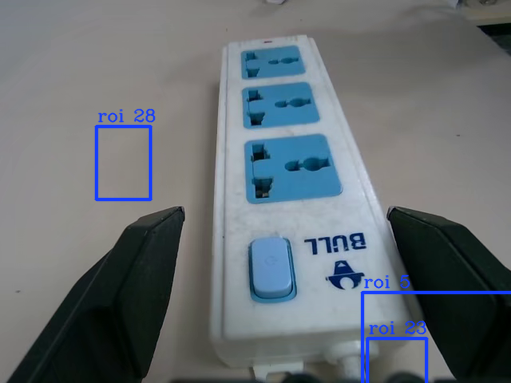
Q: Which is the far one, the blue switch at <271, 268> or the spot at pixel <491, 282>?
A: blue switch at <271, 268>
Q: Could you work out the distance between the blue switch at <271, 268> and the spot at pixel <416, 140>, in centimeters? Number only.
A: 12.3
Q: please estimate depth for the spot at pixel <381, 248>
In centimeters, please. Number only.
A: 9.2
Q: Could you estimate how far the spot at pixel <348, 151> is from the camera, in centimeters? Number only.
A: 11.9
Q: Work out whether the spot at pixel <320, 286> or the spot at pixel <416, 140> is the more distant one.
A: spot at pixel <416, 140>
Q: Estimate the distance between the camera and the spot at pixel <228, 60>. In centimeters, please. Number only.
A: 17.9
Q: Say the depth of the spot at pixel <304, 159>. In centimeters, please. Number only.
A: 11.9
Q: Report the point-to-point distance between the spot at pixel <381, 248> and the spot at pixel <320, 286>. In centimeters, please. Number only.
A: 2.2
